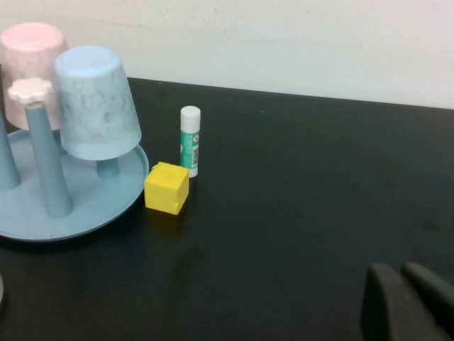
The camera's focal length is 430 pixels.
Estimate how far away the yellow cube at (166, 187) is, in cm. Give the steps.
True size ≈ 4.0 cm
Edge pixels: (161, 210), (172, 164)
Apparent size = √((172 − 161)² + (210 − 164)²) = 47 px
Distance = focal length × true size / apparent size = 430 × 4.0 / 47 = 36.6 cm
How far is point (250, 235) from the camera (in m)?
0.352
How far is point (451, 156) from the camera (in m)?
0.455
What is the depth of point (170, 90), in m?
0.511
